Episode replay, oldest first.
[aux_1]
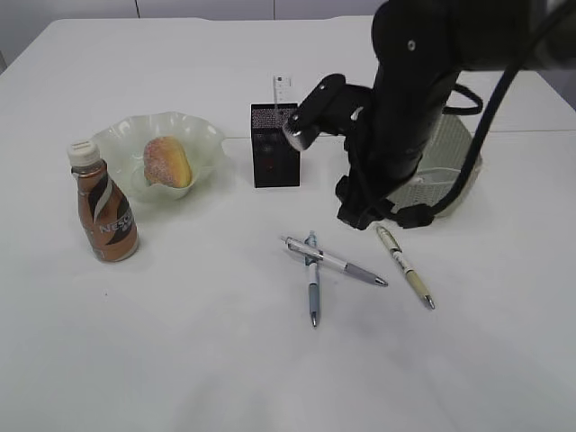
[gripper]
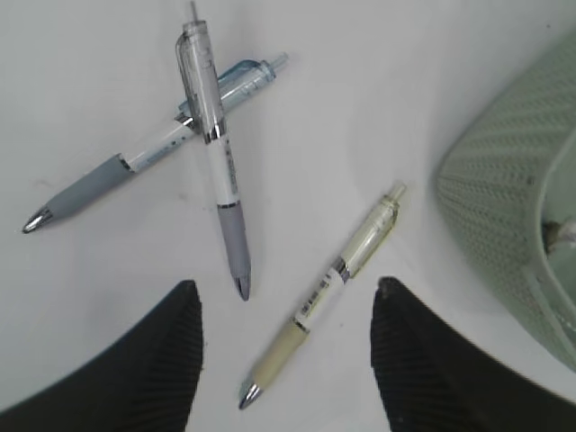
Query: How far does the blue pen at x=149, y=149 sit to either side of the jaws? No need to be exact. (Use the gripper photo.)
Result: Left 0.06 metres.
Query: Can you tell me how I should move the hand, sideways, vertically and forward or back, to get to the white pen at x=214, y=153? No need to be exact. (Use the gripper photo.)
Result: Left 0.03 metres, up 0.00 metres, forward 0.10 metres.
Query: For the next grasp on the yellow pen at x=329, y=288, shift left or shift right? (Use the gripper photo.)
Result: Right.
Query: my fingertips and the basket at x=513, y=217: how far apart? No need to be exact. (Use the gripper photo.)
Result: ~0.11 metres.
